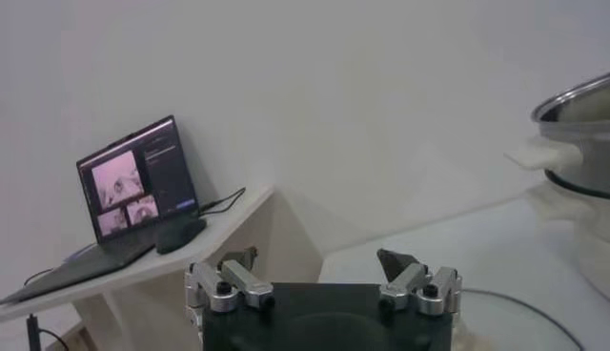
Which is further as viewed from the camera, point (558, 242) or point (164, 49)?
point (164, 49)

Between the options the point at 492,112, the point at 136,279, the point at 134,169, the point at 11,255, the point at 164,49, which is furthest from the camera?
the point at 11,255

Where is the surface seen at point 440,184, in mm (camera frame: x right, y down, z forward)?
(294, 17, 685)

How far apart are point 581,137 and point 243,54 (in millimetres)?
639

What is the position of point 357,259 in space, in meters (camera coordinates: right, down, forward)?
(0.111, 0.180, 0.682)

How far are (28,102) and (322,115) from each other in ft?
2.849

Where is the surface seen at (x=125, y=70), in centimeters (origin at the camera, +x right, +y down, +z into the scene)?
(-46.9, -27.6, 80.4)

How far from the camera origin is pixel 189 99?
78.2 cm

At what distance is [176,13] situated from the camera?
0.734 meters

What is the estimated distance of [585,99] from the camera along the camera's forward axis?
15.58 inches

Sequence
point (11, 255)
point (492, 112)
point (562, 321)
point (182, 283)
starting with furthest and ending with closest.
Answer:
point (11, 255), point (182, 283), point (492, 112), point (562, 321)

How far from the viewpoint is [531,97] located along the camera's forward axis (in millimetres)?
603

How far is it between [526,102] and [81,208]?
119.8 centimetres

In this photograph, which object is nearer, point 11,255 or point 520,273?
point 520,273

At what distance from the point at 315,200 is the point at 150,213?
44.0 centimetres

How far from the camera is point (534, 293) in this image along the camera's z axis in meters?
0.411

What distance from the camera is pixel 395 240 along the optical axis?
27.72 inches

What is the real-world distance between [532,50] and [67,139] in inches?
46.17

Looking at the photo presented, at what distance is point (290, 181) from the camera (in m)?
0.771

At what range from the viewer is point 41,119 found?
0.905 m

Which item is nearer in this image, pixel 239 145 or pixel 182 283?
pixel 239 145

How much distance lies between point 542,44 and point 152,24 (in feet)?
2.768

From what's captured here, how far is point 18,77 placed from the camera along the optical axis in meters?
0.886
